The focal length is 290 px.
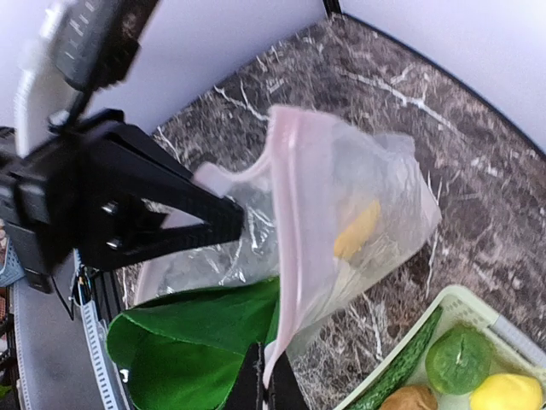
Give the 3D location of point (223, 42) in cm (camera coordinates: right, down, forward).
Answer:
(-9.5, -37.0, 59.0)

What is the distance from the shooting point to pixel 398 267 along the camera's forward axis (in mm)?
331

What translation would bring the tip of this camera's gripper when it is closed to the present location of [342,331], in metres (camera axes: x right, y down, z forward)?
(0.094, 0.101, 0.232)

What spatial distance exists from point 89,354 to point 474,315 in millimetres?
617

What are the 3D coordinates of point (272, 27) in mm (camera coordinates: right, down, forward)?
(18, -424, 611)

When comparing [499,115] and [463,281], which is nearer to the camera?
[463,281]

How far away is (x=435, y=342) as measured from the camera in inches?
9.87

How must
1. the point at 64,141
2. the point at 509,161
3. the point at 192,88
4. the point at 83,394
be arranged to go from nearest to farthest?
the point at 64,141
the point at 509,161
the point at 83,394
the point at 192,88

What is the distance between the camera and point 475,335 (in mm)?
225

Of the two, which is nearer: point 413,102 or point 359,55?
point 413,102

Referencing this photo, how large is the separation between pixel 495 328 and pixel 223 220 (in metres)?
0.267

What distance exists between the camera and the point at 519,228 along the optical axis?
28.2 cm

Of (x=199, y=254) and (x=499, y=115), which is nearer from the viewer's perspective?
(x=199, y=254)

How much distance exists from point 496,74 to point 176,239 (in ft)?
1.638

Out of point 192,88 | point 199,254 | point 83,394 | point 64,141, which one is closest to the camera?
point 64,141

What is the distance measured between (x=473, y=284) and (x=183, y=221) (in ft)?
1.105

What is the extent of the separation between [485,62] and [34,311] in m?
1.103

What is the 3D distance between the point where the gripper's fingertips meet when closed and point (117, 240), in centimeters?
8.8

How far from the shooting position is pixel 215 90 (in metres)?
0.615

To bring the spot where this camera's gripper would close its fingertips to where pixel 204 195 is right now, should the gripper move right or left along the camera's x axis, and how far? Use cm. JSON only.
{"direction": "left", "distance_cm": 2.8}

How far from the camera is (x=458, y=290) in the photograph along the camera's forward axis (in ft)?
0.734

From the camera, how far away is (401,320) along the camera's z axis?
30.4 cm

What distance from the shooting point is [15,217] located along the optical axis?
3.38 inches

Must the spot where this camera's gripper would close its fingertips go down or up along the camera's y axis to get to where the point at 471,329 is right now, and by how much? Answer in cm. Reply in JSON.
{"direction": "down", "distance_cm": 7.6}

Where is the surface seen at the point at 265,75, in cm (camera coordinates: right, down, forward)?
(0.1, -27.2, 57.2)

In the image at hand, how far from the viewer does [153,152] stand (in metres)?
0.134

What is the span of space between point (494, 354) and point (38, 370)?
0.871 metres
